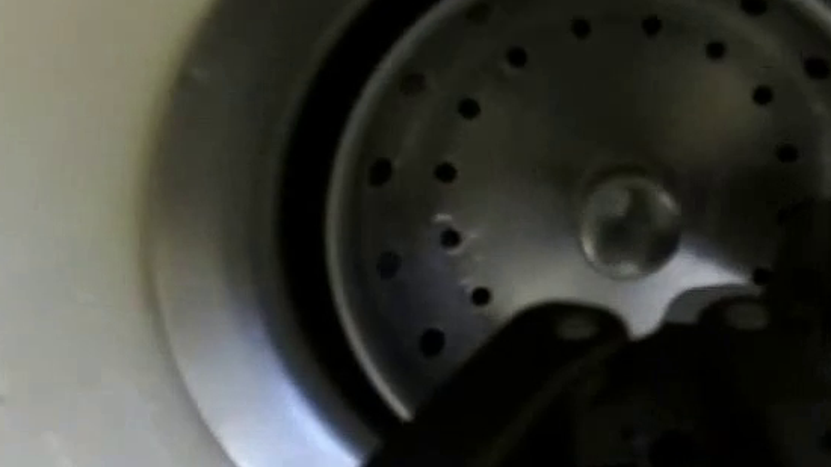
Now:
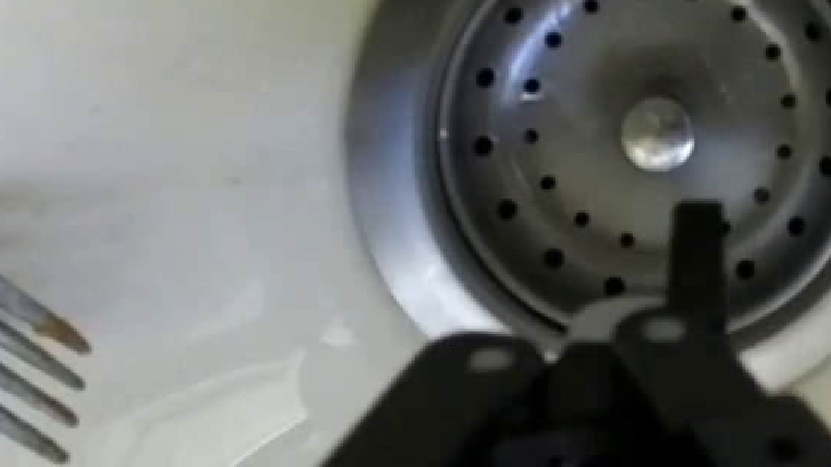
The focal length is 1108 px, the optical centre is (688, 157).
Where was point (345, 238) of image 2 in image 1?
[178, 439]
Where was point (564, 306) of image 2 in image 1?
hidden
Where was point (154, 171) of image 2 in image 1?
out of view
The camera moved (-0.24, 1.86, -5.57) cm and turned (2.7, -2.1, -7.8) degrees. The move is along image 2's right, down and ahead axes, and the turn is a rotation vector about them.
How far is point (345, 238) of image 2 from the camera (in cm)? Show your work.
Same point in image 1: (178, 439)
Lens distortion: small
Corrected for the turn = (178, 439) rotated by (-2.7, 2.1, 7.8) degrees = (184, 421)
Shift in y = 421 − 238 = 183 px
Pixels from centre = 421 − 157 = 264 px
Depth = (focal length × move down − pixels from centre × move ahead) / shift = (1108 × 1.86 − 264 × (-5.57)) / 183 = (2060.88 − (-1470.48)) / 183 = 3531.36 / 183 = 19.3 cm
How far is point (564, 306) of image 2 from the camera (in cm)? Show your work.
Same point in image 1: hidden, so can't triangulate
Estimated depth ≈ 20.7 cm
